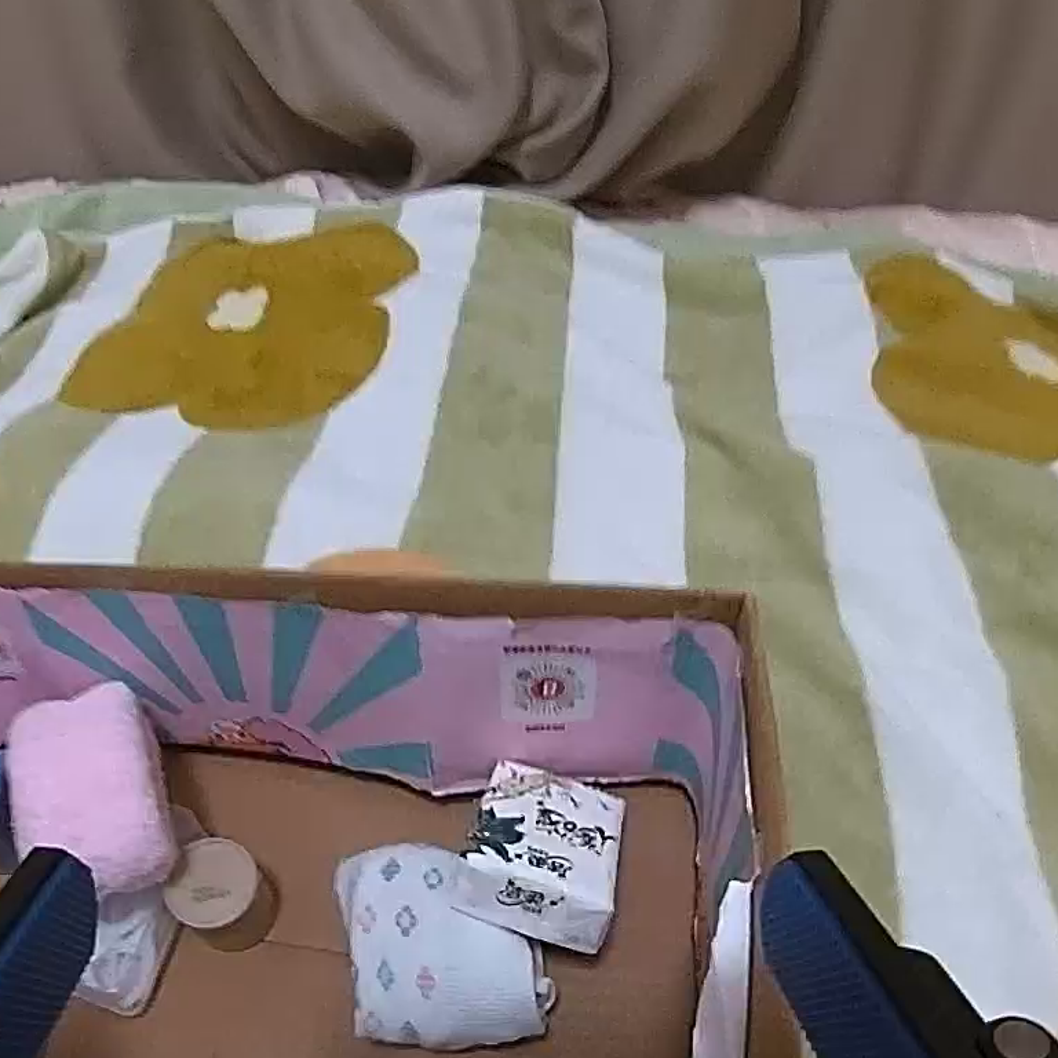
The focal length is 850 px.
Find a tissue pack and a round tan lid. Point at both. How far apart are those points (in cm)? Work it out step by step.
Tissue pack: pixel (546, 852), depth: about 24.5 cm
Round tan lid: pixel (215, 882), depth: about 27.4 cm
Difference in the image plane: about 10.9 cm
Depth difference = 27.4 - 24.5 = 2.9 cm
Total distance = sqrt(difference in the image plane^2 + depth difference^2) = sqrt(10.9^2 + 2.9^2) = 11.3 cm
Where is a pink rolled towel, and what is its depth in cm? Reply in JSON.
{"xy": [91, 796], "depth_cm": 26.0}
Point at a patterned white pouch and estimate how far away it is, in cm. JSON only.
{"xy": [442, 948], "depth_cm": 23.6}
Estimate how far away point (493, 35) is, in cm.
58.1
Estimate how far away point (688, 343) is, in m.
0.509
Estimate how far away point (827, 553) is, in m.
0.367
